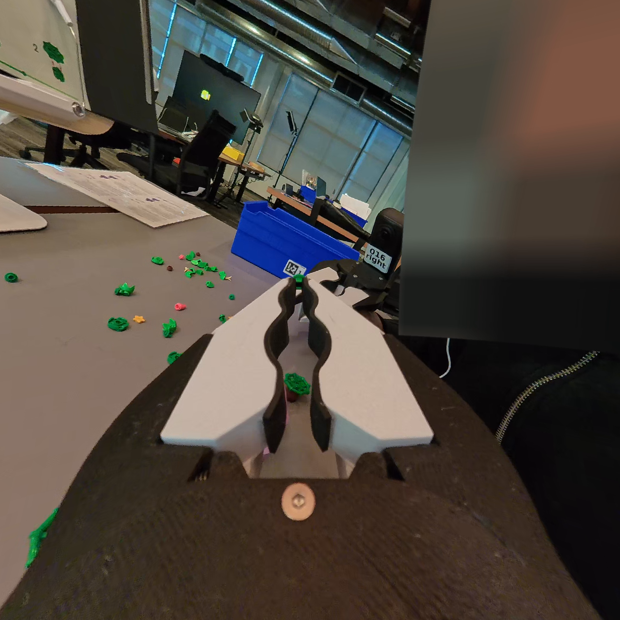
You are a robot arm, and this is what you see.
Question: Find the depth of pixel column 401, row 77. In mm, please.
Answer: Its depth is about 4333 millimetres.

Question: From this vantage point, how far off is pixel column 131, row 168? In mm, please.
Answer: That's 3261 millimetres.

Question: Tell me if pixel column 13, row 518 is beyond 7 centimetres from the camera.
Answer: Yes.

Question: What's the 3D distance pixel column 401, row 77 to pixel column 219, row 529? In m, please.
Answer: My estimate is 5.754 metres.

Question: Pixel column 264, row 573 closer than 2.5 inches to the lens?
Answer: Yes.

